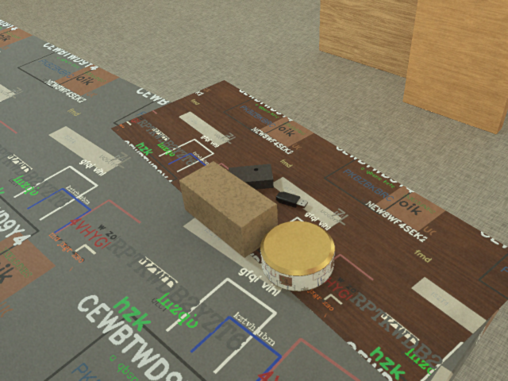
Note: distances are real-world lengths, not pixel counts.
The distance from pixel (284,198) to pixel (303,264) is 0.141 m.
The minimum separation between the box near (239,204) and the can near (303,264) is 0.009 m.
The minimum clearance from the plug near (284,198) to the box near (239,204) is 0.041 m.
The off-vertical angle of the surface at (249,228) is 1 degree.
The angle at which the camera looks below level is 41 degrees.
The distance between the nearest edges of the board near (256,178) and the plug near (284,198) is 0.020 m.
